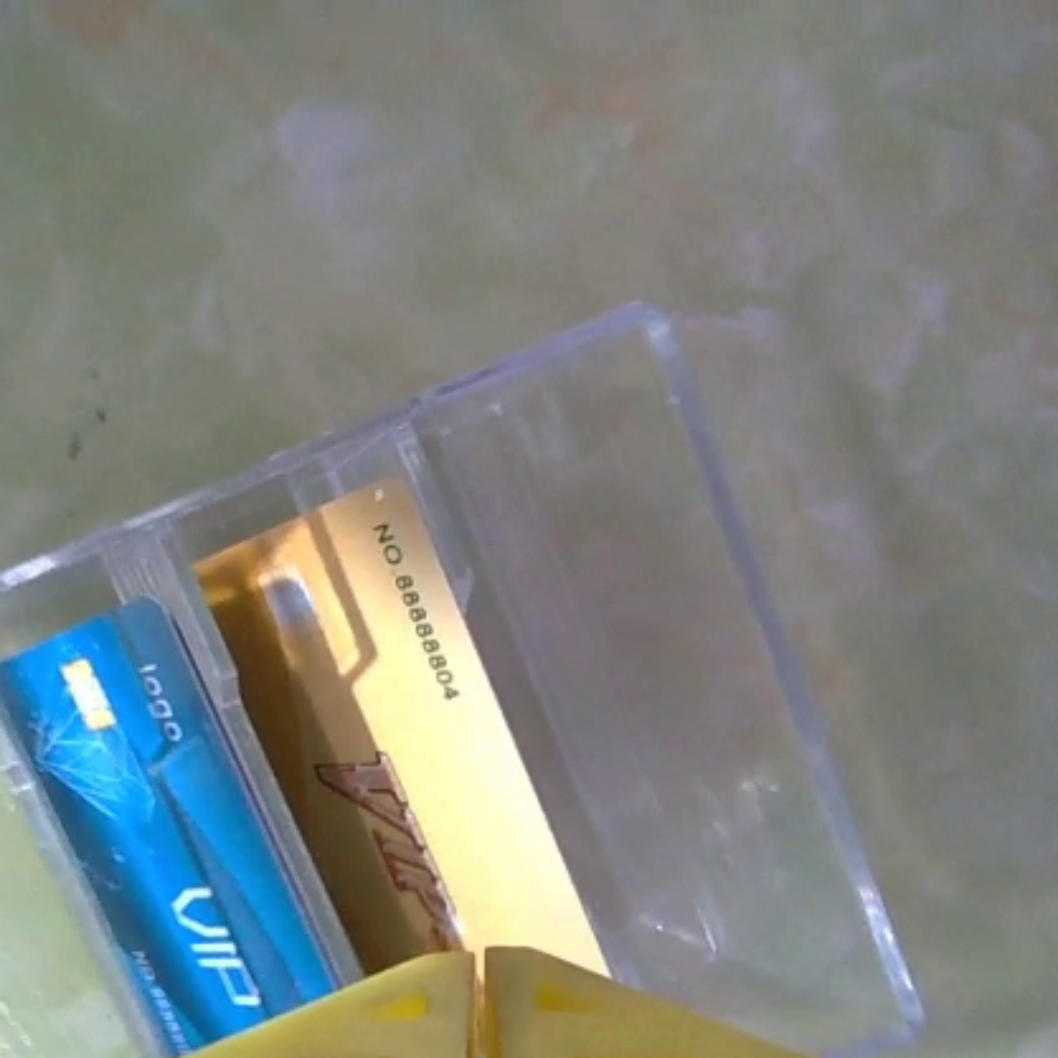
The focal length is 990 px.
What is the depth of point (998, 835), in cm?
19.9
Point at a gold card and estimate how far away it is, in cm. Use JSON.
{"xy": [369, 698], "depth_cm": 13.7}
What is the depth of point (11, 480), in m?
0.173
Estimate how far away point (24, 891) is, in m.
0.178
